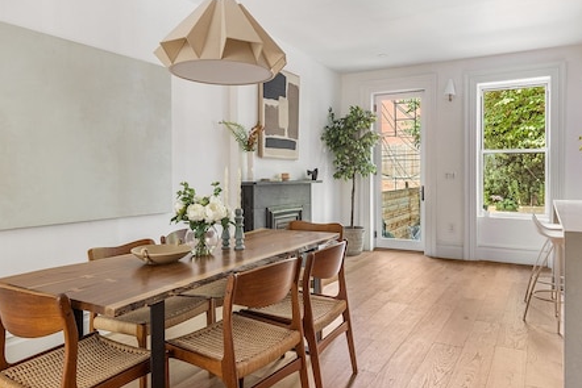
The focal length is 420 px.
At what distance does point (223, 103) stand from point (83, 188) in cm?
172

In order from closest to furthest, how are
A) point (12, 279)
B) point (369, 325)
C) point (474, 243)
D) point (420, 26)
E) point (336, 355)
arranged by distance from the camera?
point (12, 279), point (336, 355), point (369, 325), point (420, 26), point (474, 243)

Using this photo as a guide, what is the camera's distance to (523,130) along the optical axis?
5293mm

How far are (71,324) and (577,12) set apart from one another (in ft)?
15.5

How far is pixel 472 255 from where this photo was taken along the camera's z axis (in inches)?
219

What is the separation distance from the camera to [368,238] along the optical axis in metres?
6.33

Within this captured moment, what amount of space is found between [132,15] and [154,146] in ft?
3.30

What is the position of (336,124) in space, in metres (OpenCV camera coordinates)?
(0.67, -1.01, 6.07)

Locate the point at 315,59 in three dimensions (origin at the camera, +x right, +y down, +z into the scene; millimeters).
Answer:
(339, -1820, 5675)

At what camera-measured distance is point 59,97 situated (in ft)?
8.96

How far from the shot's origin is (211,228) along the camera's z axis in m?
2.27

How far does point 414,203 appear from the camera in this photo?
6.13 m

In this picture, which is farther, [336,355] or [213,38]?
[336,355]

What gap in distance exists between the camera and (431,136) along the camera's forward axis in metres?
5.79

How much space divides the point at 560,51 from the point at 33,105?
5.48 metres

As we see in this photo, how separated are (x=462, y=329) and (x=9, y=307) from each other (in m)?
2.85

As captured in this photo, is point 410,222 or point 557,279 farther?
point 410,222

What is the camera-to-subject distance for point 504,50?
5115 millimetres

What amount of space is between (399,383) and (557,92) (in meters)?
4.35

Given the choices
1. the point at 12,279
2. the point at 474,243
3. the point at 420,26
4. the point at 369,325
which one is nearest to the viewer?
the point at 12,279

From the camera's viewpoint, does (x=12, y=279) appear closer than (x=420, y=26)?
Yes

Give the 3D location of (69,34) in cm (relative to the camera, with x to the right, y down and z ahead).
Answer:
(-145, -105, 281)

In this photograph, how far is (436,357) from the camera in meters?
2.64
